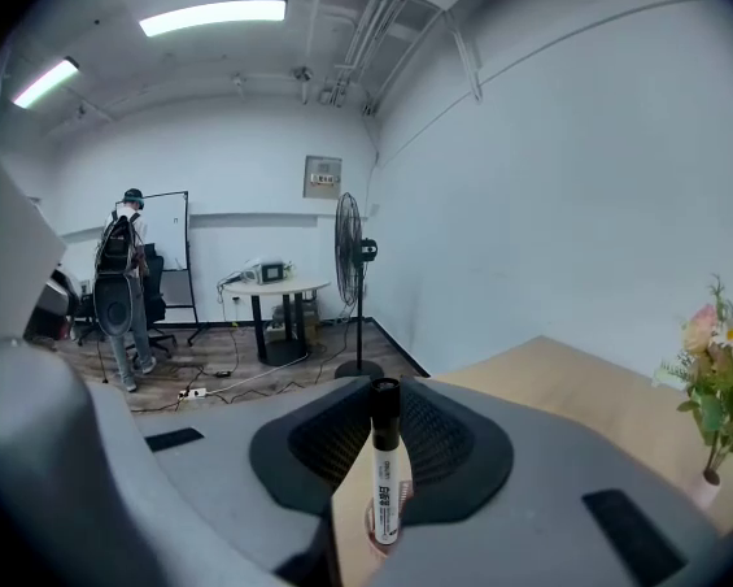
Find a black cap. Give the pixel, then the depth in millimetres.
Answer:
(x=385, y=417), 102 millimetres
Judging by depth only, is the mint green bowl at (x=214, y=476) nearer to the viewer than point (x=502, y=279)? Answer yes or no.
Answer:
I'd need a view that shows the mint green bowl, and this one doesn't.
